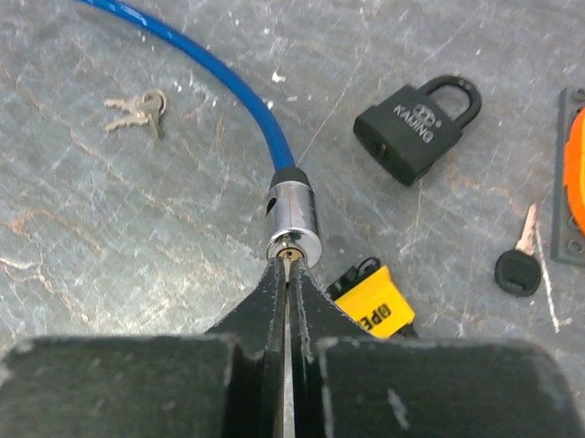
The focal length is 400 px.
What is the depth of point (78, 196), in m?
0.281
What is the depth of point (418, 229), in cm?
26.1
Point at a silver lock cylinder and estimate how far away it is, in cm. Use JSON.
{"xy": [290, 206], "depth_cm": 14.9}
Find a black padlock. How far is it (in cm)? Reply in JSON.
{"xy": [406, 132], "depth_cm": 25.2}
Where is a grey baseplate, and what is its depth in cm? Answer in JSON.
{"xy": [573, 251], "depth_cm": 23.9}
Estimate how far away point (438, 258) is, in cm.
25.5
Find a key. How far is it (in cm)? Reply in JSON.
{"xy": [516, 269], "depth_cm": 24.5}
